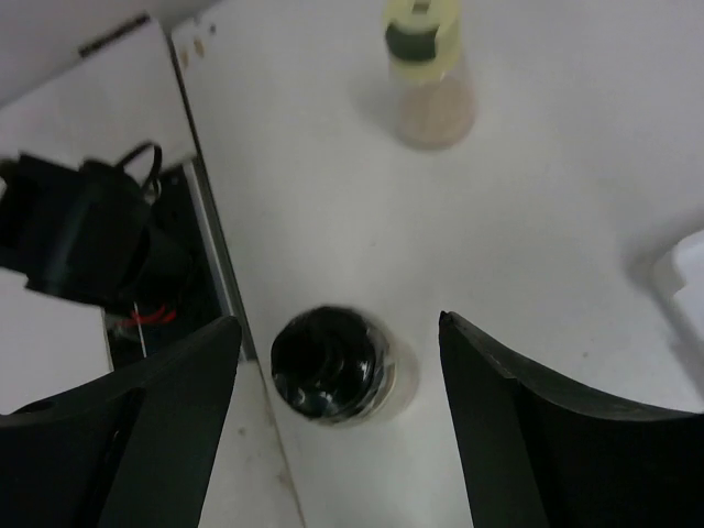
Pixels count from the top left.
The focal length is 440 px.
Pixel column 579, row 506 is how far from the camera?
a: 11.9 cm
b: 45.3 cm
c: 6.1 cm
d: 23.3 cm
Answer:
c
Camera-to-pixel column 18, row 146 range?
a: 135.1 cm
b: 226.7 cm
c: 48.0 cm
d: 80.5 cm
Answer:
c
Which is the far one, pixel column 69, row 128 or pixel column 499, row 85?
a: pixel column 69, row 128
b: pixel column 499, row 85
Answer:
a
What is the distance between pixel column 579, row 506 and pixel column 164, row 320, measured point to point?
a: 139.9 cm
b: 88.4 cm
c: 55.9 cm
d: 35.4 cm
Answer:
d
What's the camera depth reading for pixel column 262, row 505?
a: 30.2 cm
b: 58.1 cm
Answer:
a
